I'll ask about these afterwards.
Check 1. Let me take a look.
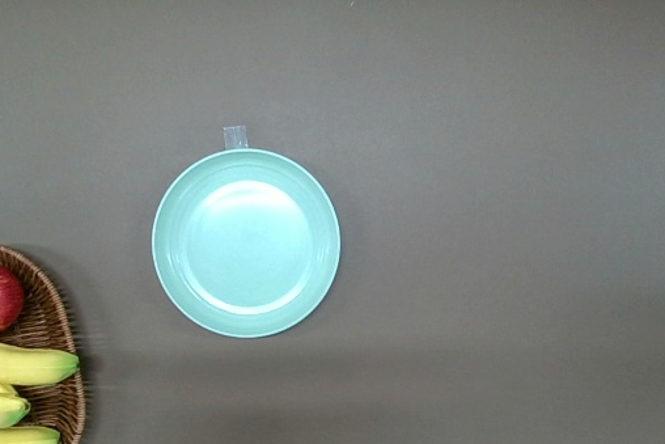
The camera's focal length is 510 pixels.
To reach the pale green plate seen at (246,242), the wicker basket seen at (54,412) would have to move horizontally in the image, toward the right.
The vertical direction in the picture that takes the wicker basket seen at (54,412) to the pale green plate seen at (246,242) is up.
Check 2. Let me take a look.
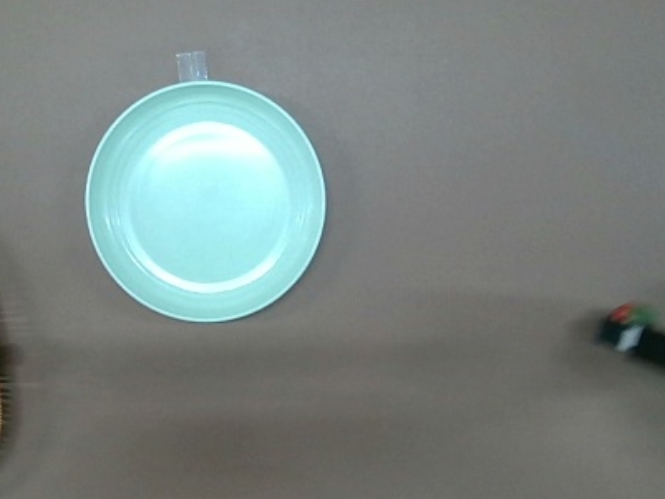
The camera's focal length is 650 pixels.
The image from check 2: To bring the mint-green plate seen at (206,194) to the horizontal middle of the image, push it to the right.
